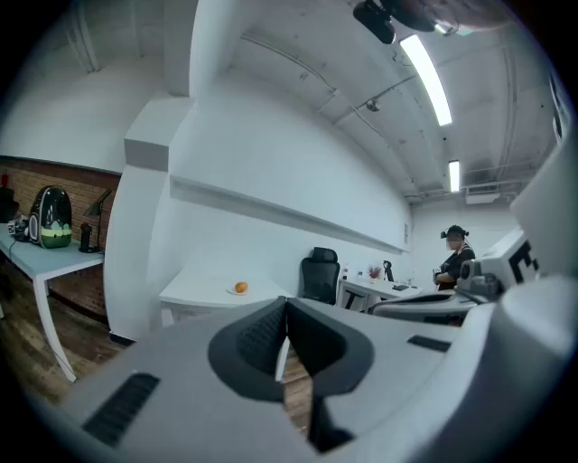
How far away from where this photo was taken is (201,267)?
1.027 metres

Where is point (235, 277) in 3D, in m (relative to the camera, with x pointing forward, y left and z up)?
(1.105, 0.466, -0.399)

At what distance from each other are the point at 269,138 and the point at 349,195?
1275mm

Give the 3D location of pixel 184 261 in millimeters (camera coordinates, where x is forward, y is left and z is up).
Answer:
(958, 867, -254)

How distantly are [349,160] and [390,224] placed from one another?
1690 mm

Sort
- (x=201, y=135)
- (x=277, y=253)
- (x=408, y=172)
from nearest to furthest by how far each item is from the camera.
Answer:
(x=201, y=135), (x=277, y=253), (x=408, y=172)

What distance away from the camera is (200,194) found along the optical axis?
1.032m

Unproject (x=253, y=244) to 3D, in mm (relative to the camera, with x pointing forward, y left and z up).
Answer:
(1261, 338, -127)

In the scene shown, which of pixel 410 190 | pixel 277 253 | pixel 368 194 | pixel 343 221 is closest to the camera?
pixel 277 253

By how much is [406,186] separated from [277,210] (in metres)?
3.669

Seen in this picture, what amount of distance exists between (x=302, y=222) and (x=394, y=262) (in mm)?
3037

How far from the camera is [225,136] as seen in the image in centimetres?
98.6

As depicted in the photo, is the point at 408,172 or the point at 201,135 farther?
the point at 408,172

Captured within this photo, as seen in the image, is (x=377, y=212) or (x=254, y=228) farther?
(x=377, y=212)

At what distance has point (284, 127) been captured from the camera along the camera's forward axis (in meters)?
1.293

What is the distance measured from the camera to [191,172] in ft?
2.840

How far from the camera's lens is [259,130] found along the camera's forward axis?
1.145 m

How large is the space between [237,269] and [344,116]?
7.955 ft

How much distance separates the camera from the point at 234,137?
102.6cm

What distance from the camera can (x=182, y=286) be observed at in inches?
24.69

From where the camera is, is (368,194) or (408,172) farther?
(408,172)

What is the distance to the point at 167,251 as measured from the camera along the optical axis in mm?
890

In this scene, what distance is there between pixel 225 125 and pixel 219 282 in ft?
4.352
